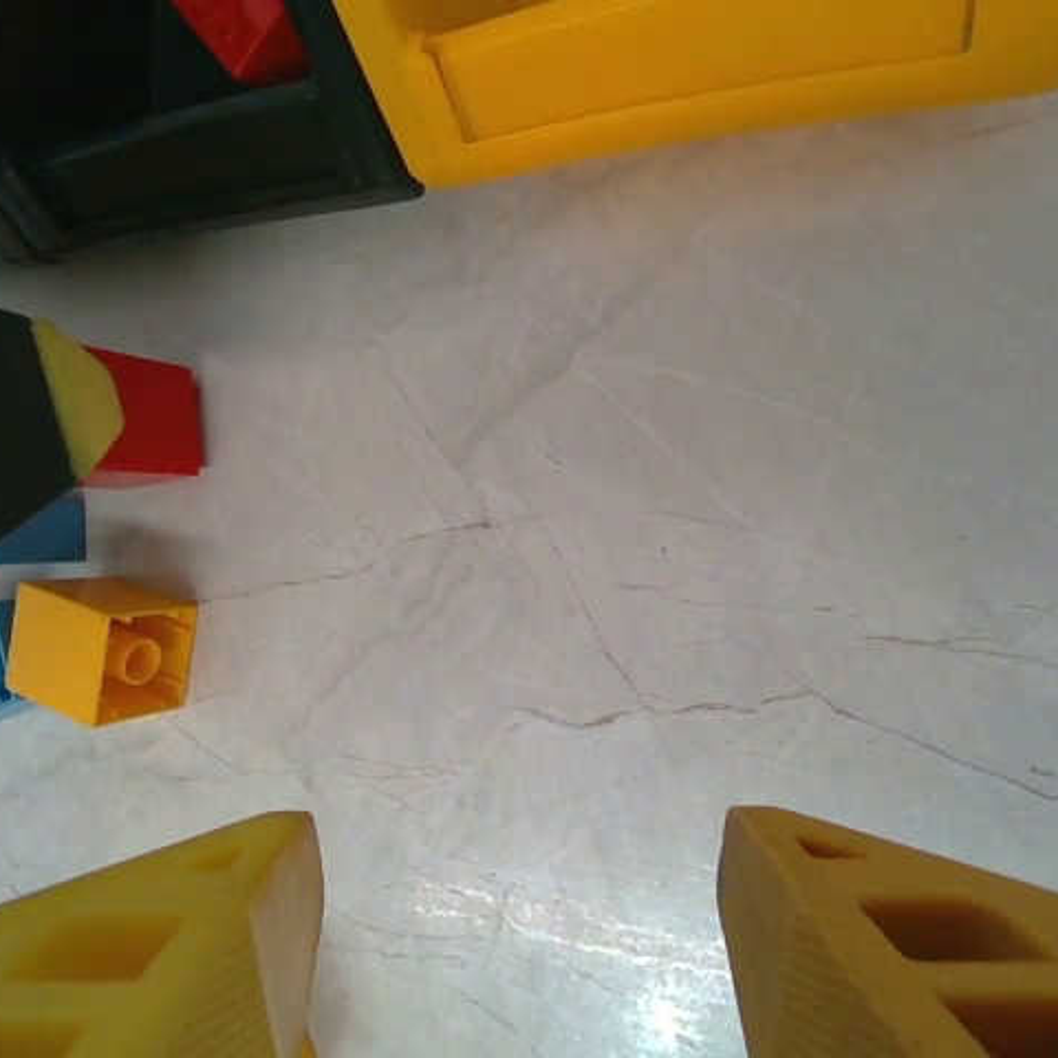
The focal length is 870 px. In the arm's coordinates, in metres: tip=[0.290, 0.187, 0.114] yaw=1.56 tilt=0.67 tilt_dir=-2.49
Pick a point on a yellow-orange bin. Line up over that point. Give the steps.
Yellow-orange bin: at (691, 89)
Where the gripper would land: (725, 715)
Gap right in the image ≈ 0.006 m, after correcting for the viewing angle (in raw pixels, the point is left of the landing spot)
Gap up in the image ≈ 0.117 m
Image right, in the arm's axes = (cos(yaw), sin(yaw)) = (cos(1.56), sin(1.56)) = (0.011, 1.000)
Image up, in the arm's axes = (-sin(yaw), cos(yaw)) = (-1.000, 0.011)
Move = gap right · image right + gap up · image up = 0.006 · (0.011, 1.000) + 0.117 · (-1.000, 0.011) = (-0.117, 0.007) m
New position = tip + move = (0.290, 0.187) + (-0.117, 0.007) = (0.173, 0.194) m
Distance to move = √((-0.117)² + 0.007²) = 0.117 m
Already lined up (within 0.02 m)? 0.117 ≥ 0.02, so no
